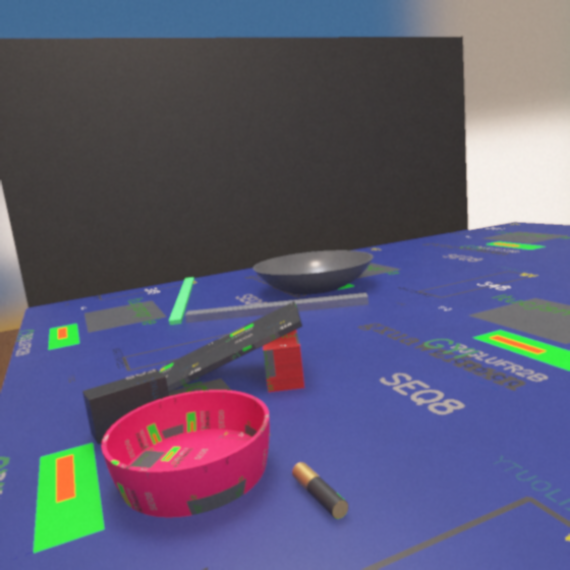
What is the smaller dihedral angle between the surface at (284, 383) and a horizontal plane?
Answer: 90 degrees
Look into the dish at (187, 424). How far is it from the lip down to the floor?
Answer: 0.027 m
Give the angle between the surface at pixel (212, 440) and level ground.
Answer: 0 degrees
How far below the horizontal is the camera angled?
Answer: 12 degrees
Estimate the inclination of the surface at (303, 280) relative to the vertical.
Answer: 38 degrees
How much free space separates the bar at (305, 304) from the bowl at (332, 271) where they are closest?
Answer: 0.033 m
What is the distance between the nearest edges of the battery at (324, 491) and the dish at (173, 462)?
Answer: 0.019 m
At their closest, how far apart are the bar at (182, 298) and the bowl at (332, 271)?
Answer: 0.110 m
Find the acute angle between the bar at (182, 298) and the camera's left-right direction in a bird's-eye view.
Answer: 83 degrees
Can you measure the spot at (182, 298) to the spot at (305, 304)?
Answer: 0.219 m
